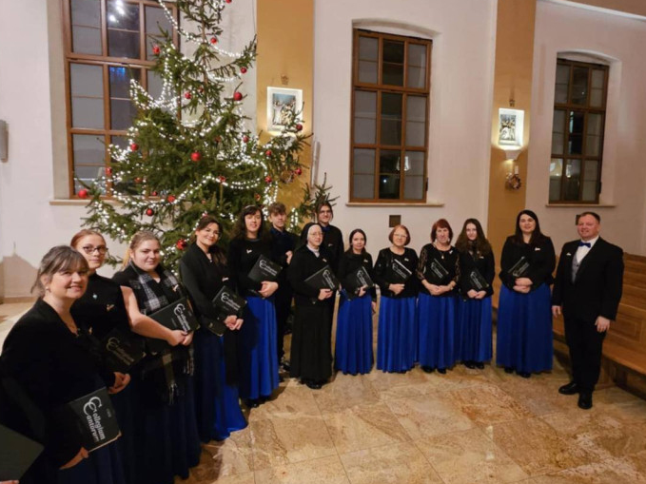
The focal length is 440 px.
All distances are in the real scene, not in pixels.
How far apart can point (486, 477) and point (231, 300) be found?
1.94 meters

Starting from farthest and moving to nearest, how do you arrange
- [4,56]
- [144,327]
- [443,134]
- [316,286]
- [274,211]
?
[443,134], [4,56], [274,211], [316,286], [144,327]

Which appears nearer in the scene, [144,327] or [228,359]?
[144,327]

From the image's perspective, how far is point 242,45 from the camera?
237 inches

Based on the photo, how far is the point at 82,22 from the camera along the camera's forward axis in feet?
19.5

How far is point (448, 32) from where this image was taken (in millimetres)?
6841

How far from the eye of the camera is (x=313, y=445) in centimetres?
310

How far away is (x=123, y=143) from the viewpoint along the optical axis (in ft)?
20.4

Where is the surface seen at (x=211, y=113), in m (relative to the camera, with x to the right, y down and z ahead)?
(-1.19, -1.41, 4.90)

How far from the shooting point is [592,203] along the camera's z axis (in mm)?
7813

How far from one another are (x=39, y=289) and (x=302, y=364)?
2449 mm

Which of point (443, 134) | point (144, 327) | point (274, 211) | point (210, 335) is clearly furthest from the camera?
point (443, 134)

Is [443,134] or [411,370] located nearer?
[411,370]

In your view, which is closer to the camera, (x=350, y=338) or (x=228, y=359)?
(x=228, y=359)

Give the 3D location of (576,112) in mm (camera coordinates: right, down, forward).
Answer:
(4823, -2458, 7937)

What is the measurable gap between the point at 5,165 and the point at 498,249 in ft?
23.1

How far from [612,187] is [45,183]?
9.21 meters

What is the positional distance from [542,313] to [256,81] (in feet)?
15.0

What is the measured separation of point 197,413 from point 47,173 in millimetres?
4140

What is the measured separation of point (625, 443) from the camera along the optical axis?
302 centimetres

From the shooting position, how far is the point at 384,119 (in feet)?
23.6

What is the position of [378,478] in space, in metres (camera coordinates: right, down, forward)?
(0.35, 1.44, 2.75)

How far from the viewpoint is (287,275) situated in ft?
12.3
